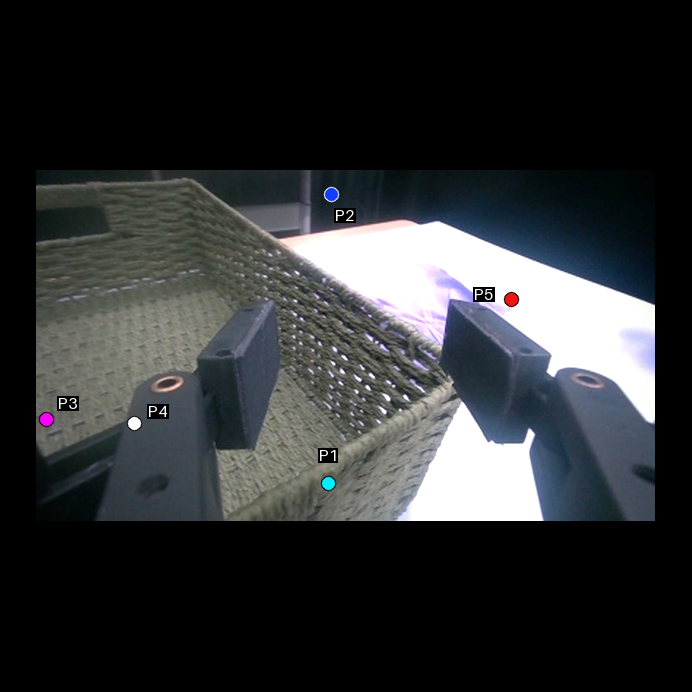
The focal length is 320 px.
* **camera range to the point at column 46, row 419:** 23 centimetres
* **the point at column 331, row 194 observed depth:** 197 centimetres
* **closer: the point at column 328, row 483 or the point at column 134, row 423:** the point at column 134, row 423
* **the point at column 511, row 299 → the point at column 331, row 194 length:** 176 centimetres
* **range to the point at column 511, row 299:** 47 centimetres
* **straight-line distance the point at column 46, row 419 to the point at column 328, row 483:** 25 centimetres
